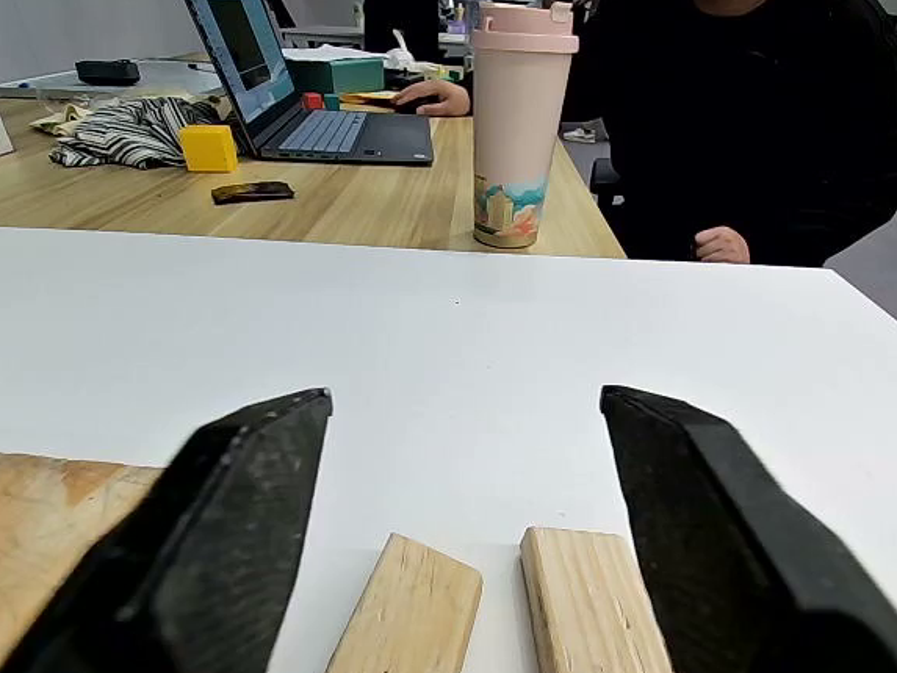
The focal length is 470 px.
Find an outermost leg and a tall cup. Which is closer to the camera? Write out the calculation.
Outermost leg: pixel (598, 628), depth ≈ 15.2 cm
Tall cup: pixel (520, 119), depth ≈ 38.8 cm
Comparison: 15.2 < 38.8
Answer: outermost leg
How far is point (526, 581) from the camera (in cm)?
17.8
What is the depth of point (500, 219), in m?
0.447
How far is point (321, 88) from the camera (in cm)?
102.5
